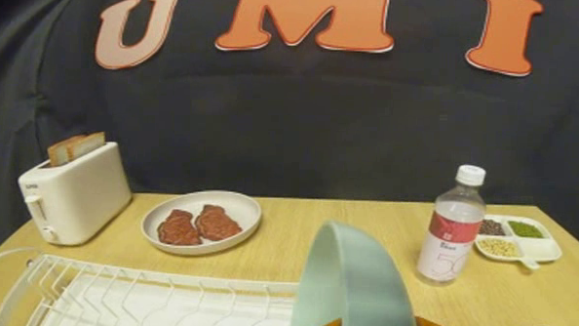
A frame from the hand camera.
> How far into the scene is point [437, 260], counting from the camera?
Around 32.5 cm.
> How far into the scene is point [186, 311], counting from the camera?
Around 30.1 cm.
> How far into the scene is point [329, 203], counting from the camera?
Around 60.5 cm.
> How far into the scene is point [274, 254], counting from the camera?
Around 42.5 cm.
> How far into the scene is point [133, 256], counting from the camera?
Around 41.6 cm.
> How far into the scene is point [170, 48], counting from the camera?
Around 59.7 cm.
